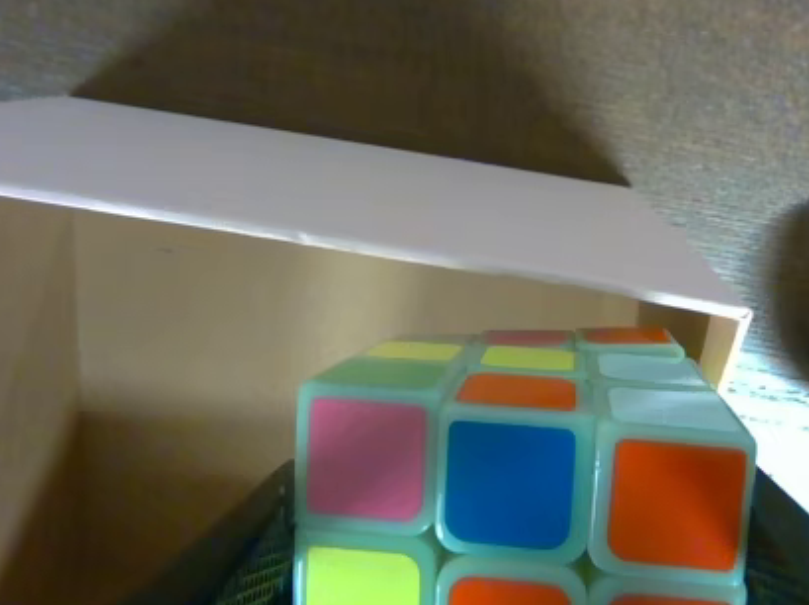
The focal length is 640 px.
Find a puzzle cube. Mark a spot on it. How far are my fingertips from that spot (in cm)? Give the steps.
Where the fingertips would meet: at (489, 494), depth ≈ 9.5 cm
Puzzle cube: at (489, 588), depth ≈ 7.8 cm
Ahead = object depth - fingertip depth = 7.8 - 9.5 = -1.7 cm
Right of the fingertips ≈ 0.0 cm
Down from the fingertips ≈ 0.6 cm
Straight-line distance = √(ahead² + right² + down²) = √((-1.7)² + 0.0² + 0.6²) = 1.8 cm
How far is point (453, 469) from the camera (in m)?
0.078
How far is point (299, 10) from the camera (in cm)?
19.5
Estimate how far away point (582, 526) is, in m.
0.078
